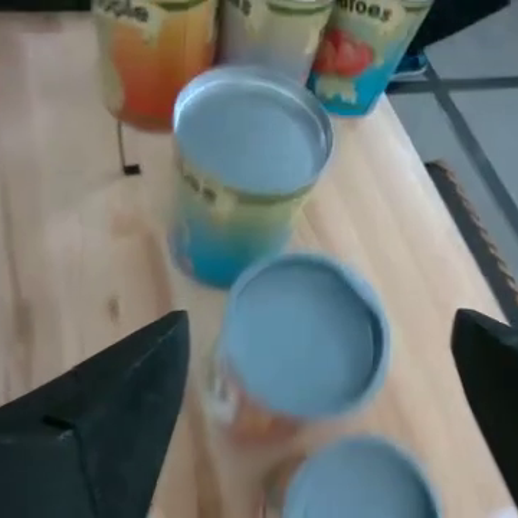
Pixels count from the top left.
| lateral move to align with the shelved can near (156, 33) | left by 78 mm |
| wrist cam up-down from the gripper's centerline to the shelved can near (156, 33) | up by 79 mm |
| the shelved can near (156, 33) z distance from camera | 235 mm |
